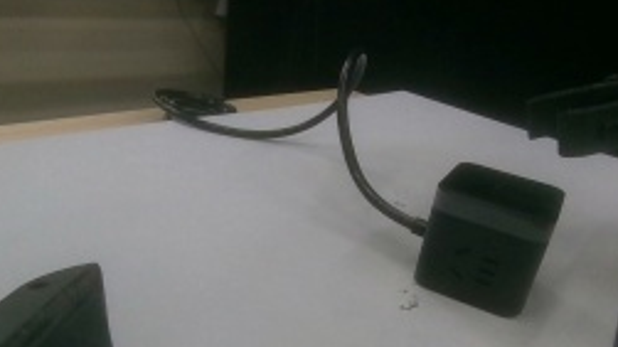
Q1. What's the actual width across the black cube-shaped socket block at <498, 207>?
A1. Approx. 0.06 m

